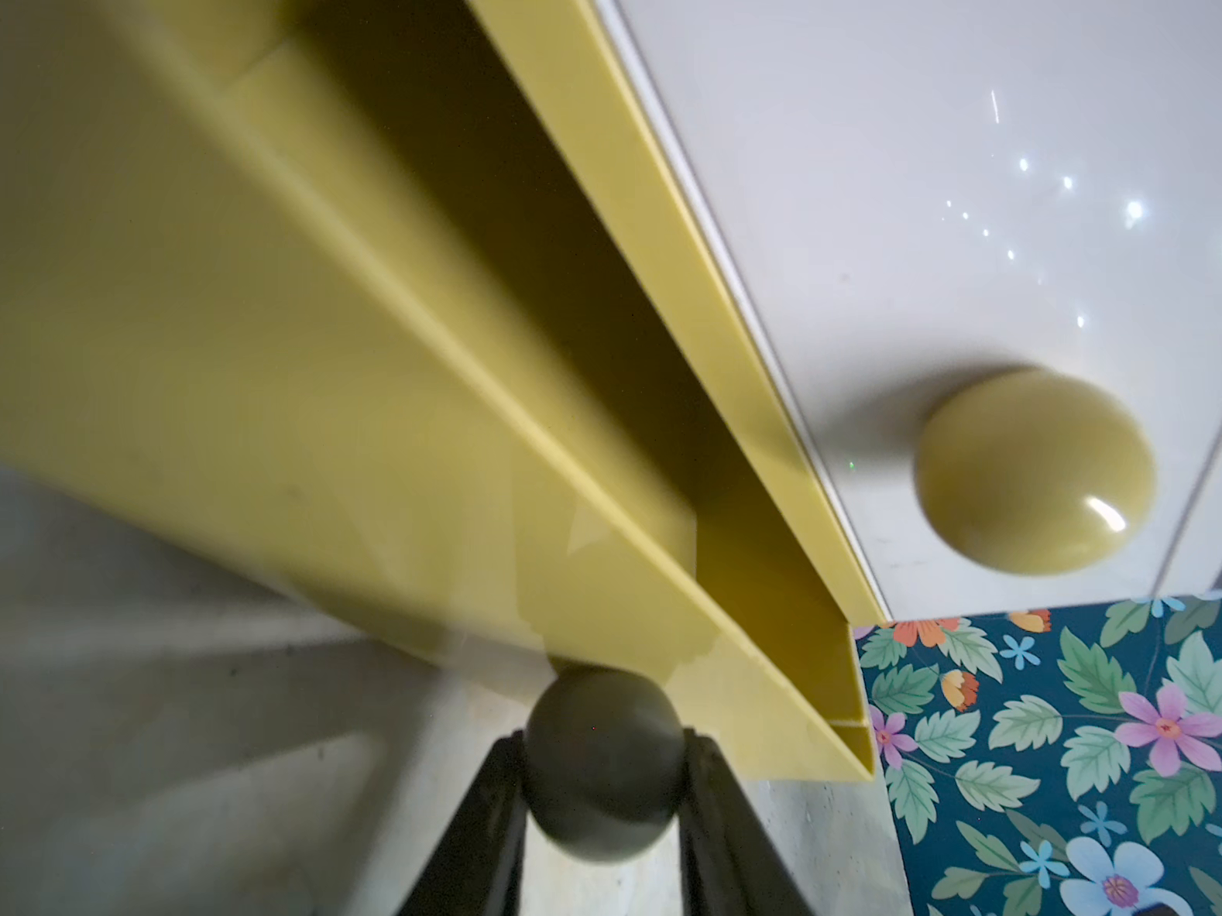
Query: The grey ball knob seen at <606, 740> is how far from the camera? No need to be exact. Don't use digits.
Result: Three inches.
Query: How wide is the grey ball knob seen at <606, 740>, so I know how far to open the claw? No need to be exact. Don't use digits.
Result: One inch.
